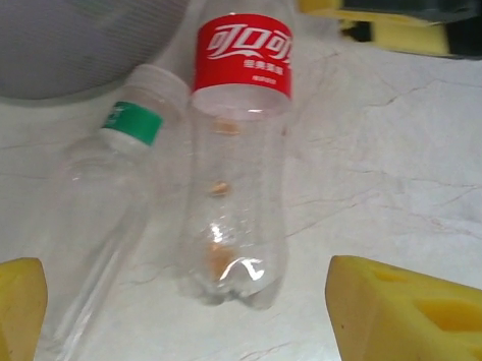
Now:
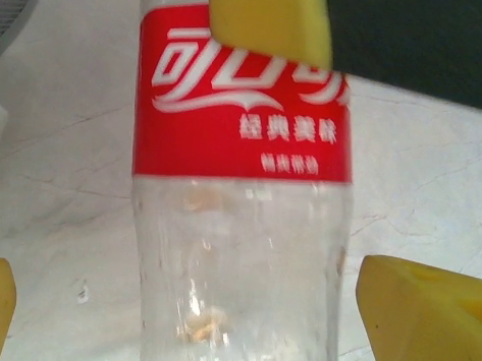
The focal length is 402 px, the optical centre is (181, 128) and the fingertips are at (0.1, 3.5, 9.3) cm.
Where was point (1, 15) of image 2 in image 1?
[165, 30]
